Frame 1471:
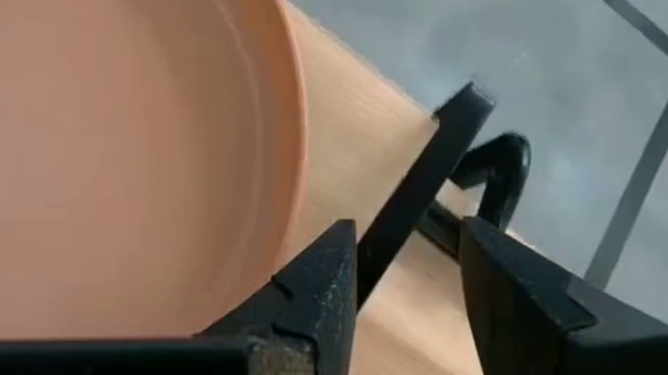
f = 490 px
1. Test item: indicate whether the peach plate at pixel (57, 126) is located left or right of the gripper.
left
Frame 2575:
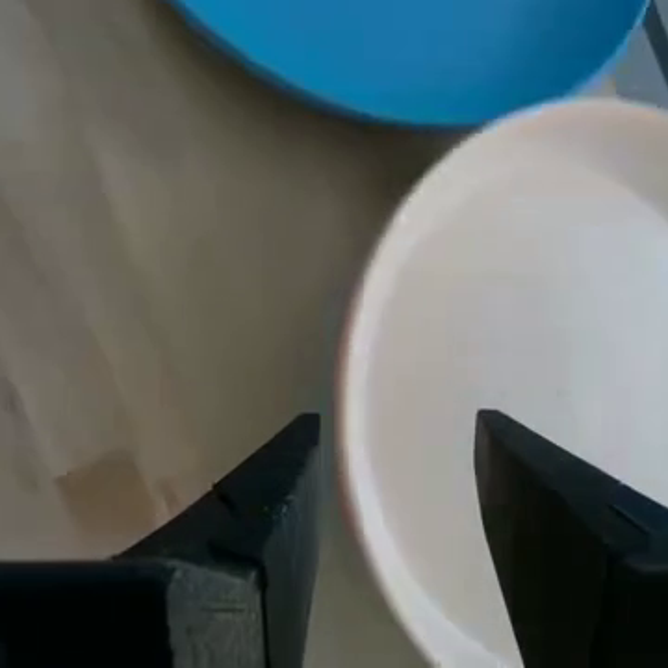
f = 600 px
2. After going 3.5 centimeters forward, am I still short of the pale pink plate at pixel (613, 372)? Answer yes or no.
yes
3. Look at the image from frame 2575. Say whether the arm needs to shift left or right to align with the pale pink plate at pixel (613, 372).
right
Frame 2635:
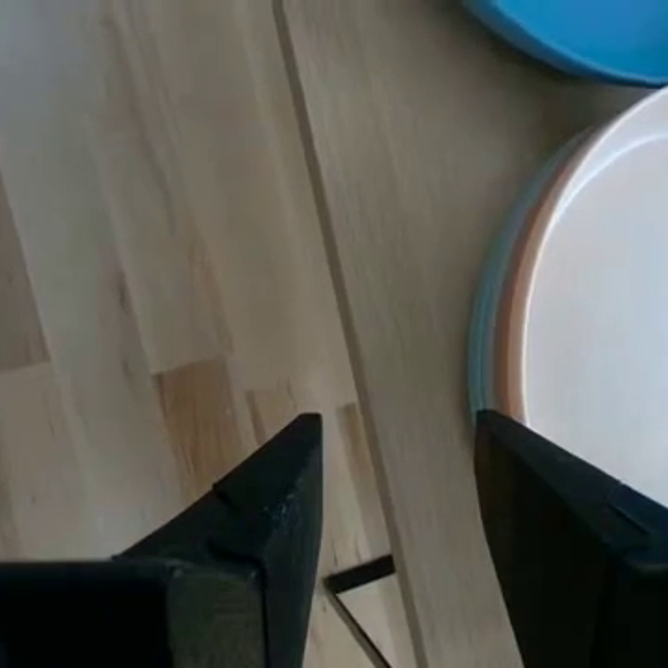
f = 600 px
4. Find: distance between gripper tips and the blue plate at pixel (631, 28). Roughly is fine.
19 centimeters
